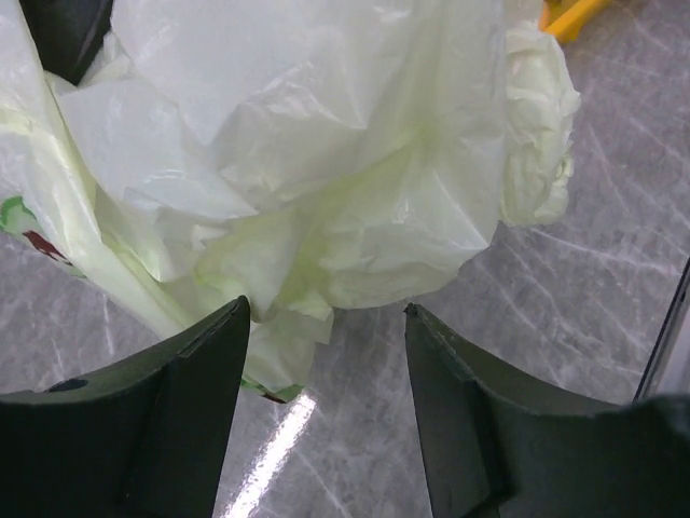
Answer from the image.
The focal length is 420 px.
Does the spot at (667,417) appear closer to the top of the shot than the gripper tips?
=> No.
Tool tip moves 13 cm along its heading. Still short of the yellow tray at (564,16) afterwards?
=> yes
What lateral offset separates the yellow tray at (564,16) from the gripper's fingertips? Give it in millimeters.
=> Roughly 190 mm to the right for the yellow tray at (564,16).
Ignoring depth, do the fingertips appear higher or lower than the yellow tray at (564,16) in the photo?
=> The fingertips are lower in the photo.
